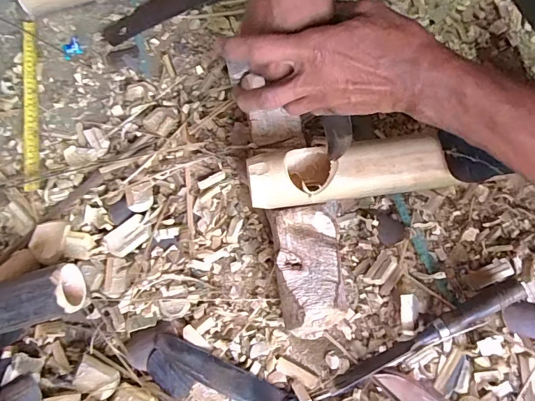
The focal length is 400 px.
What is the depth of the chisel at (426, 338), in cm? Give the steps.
Edges: (333, 381), (534, 281)
Real size ≈ 25.5 cm
Apparent size = √((534 − 333)² + (381 − 281)²) = 225 px
Depth = focal length × real size / apparent size = 400 × 25.5 / 225 = 45.3 cm
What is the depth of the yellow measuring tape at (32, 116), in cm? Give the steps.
Edges: (28, 21), (32, 191)
Real size ≈ 25.4 cm
Apparent size = √((32 − 28)² + (191 − 21)²) = 170 px
Depth = focal length × real size / apparent size = 400 × 25.4 / 170 = 59.8 cm
